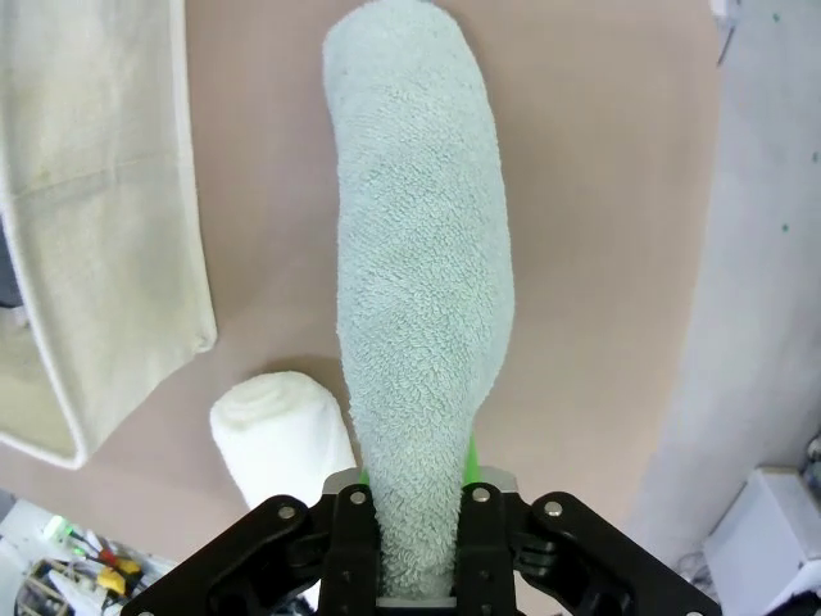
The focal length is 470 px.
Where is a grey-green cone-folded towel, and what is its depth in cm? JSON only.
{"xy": [418, 257], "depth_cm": 12.6}
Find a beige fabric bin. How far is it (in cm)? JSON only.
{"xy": [109, 231], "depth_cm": 20.3}
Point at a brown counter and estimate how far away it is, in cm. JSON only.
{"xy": [589, 257], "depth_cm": 26.3}
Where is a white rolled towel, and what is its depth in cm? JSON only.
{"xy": [281, 436], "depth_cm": 26.7}
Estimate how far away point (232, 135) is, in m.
0.26
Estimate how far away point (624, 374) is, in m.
0.29
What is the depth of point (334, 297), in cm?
29.6
